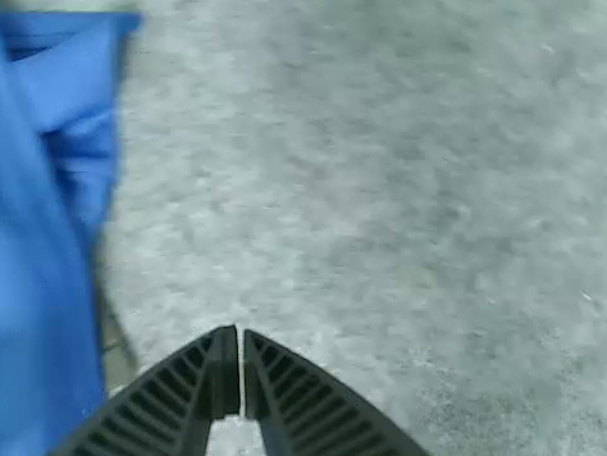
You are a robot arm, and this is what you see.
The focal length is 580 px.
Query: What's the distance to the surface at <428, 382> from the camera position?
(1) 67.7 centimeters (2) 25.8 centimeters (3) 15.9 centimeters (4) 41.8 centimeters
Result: 2
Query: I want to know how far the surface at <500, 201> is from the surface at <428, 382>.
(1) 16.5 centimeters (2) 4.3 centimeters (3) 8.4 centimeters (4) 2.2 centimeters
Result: 3
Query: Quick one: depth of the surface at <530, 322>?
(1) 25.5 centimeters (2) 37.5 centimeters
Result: 1
